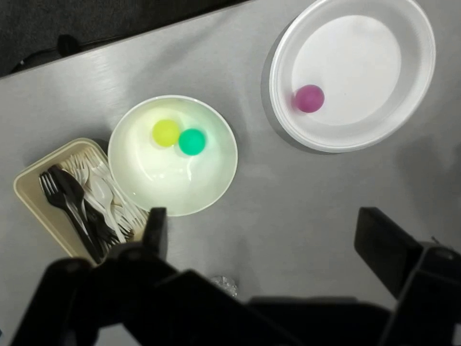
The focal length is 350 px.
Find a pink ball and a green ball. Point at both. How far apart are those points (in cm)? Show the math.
Pink ball: pixel (310, 99), depth ≈ 48.9 cm
Green ball: pixel (192, 142), depth ≈ 50.5 cm
Difference across the image ≈ 17.4 cm
Depth difference = 50.5 - 48.9 = 1.6 cm
Straight-line distance = √(difference across the image² + depth difference²) = √(17.4² + 1.6²) = 17.5 cm
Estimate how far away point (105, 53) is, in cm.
49.2
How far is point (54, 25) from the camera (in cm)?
116.5
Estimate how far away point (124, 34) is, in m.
1.194
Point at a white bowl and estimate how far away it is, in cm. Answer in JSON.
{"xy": [171, 187], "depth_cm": 54.8}
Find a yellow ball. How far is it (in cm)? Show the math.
Pixel: (165, 133)
Opposite edges: (151, 133), (179, 133)
Size in the image = 179 - 151 = 28 px
True size ≈ 4.1 cm
Depth = focal length · true size / size in the image = 350 · 4.1 / 28 = 51.2 cm
